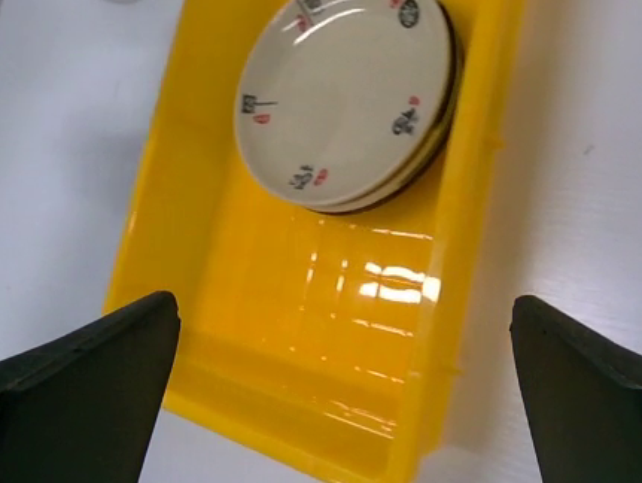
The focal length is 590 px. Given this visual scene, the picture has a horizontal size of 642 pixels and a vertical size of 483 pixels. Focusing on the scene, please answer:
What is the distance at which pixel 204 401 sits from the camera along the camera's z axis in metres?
0.351

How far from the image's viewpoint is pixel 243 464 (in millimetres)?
389

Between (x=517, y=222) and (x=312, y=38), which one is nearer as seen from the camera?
(x=517, y=222)

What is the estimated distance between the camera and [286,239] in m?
0.403

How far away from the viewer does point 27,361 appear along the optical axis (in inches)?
3.92

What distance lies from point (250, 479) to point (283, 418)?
69 millimetres

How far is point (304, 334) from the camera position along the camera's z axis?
0.378m

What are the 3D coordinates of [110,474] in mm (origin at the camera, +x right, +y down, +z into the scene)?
(-40, 45, 116)

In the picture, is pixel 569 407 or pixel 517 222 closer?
pixel 569 407

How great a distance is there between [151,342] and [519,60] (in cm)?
27.7

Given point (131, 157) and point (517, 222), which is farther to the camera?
point (131, 157)

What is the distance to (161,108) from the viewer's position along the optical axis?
1.357ft

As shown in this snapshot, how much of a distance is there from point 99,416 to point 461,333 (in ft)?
0.771

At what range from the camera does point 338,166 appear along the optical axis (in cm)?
35.0

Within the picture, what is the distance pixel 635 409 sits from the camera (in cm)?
7.7

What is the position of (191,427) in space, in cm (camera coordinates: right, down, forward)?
(-9.1, 13.1, 42.3)

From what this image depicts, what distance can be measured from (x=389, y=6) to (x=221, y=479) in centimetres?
32.3

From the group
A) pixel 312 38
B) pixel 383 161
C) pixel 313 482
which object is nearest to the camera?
pixel 383 161

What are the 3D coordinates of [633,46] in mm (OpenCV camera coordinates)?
(164, -102, 291)

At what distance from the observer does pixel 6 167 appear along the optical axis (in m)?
0.665

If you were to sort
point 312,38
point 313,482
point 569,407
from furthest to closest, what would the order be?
point 312,38 → point 313,482 → point 569,407

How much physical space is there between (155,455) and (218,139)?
238mm

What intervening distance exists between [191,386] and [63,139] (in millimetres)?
350
